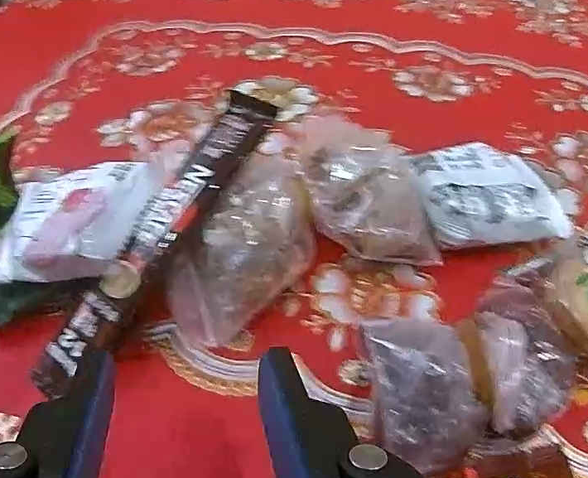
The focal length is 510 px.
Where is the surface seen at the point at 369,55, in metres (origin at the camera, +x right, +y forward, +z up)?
(0.056, 0.334, 0.124)

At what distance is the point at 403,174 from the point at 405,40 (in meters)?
0.185

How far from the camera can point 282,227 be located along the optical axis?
191 millimetres

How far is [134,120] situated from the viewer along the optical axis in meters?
0.297

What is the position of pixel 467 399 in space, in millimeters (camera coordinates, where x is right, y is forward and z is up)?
(53, 141, -46)

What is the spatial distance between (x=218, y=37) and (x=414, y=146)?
18.7cm

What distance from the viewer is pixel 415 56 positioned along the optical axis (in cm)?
33.1

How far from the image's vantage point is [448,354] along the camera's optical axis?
0.146 m

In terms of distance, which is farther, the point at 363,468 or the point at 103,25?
the point at 103,25

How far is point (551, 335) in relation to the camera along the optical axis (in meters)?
0.154

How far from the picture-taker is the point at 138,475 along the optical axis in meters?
0.159

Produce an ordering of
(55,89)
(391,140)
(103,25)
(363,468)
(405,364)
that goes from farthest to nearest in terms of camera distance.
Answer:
(103,25) > (55,89) > (391,140) > (405,364) > (363,468)

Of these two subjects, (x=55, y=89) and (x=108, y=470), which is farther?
(x=55, y=89)

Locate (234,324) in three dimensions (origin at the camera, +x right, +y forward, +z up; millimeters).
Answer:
(-22, 188, -32)

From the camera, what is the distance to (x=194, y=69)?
33.5cm

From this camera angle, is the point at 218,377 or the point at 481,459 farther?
the point at 218,377

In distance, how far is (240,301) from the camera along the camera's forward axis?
0.188m

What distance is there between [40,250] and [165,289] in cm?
5.5

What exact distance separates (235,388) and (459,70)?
0.254 meters

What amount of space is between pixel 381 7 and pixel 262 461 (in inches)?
14.06

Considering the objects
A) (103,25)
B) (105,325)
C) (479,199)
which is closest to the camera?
(105,325)

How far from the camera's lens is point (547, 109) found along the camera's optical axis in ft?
0.939

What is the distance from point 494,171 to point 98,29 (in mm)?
354
